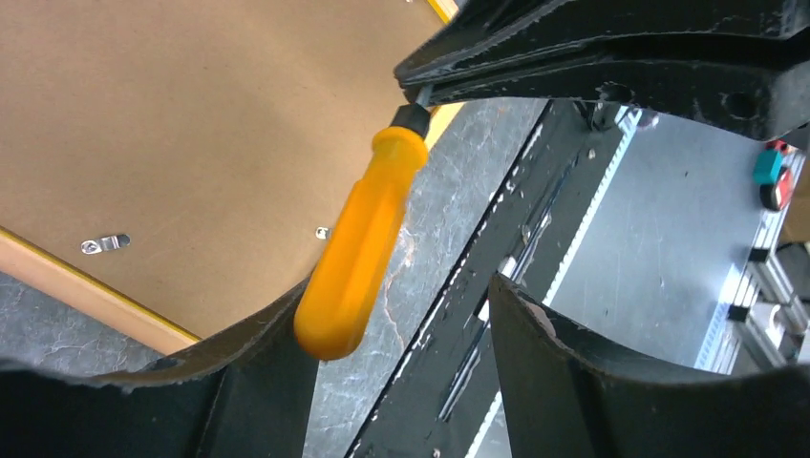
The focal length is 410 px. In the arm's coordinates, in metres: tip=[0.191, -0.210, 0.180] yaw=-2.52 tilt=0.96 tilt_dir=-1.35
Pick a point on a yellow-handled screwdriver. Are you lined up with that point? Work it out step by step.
Yellow-handled screwdriver: at (335, 305)
Spot straight below the gripper: (293, 251)
Gap right in the image ≈ -0.040 m (measured parallel to the ground, though from here the point appears right of the landing spot)
Gap up in the image ≈ 0.001 m
Image right, in the arm's axes = (cos(yaw), sin(yaw)) = (cos(-2.52), sin(-2.52)) = (-0.813, -0.582)
Image up, in the arm's axes = (-sin(yaw), cos(yaw)) = (0.582, -0.813)
Move = gap right × image right + gap up × image up = -0.040 × (-0.813, -0.582) + 0.001 × (0.582, -0.813) = (0.033, 0.022) m
Target = tip + move = (0.191, -0.210) + (0.033, 0.022) = (0.224, -0.188) m
Distance to move = √(0.033² + 0.022²) = 0.040 m
Lined up (within 0.02 m)? 0.040 ≥ 0.02, so no
